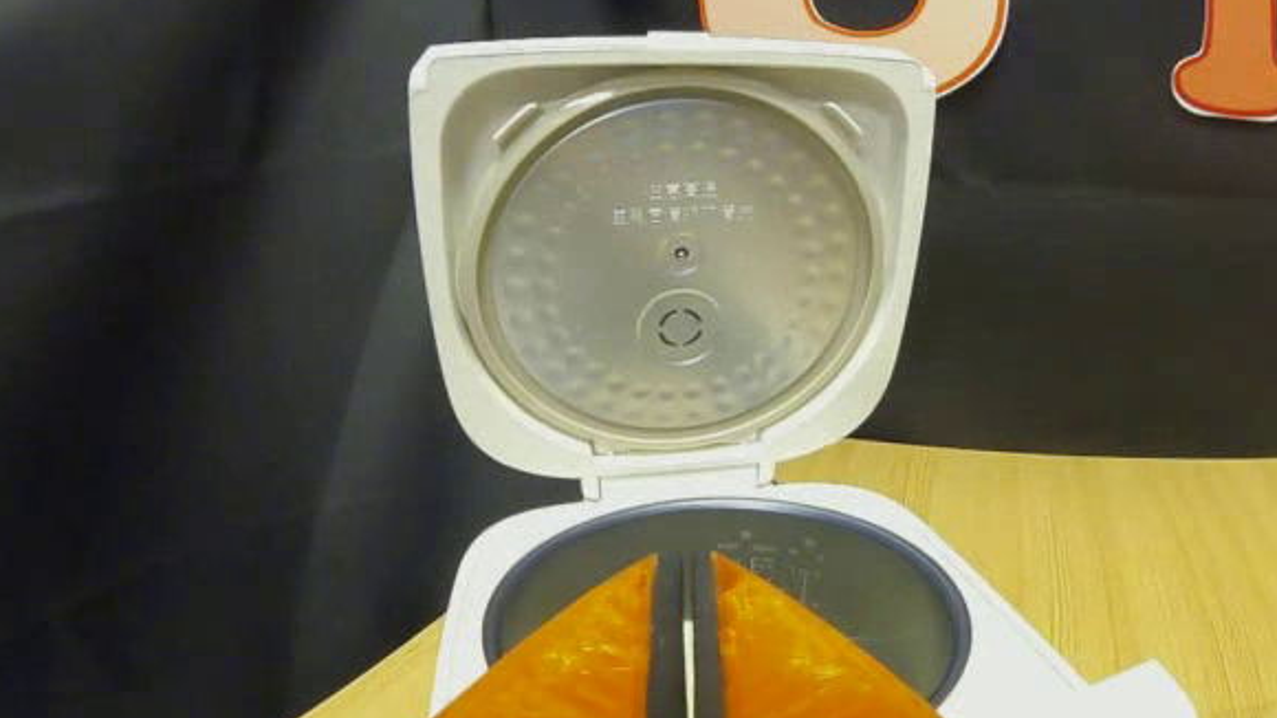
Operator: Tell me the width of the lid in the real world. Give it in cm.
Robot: 23.7
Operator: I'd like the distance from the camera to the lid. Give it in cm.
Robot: 31.7
